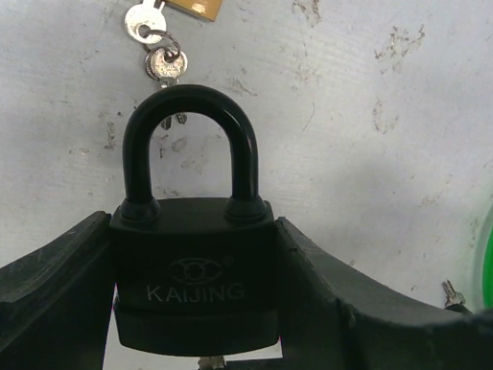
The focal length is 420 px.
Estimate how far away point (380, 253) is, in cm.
32.1
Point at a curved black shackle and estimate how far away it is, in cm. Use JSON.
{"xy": [182, 98], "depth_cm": 11.8}
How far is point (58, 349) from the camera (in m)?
0.089
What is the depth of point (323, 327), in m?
0.076
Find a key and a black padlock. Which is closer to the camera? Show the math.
Key: pixel (145, 16), depth ≈ 19.9 cm
Black padlock: pixel (190, 243), depth ≈ 12.2 cm
Compare the depths: 12.2 < 19.9
Answer: black padlock
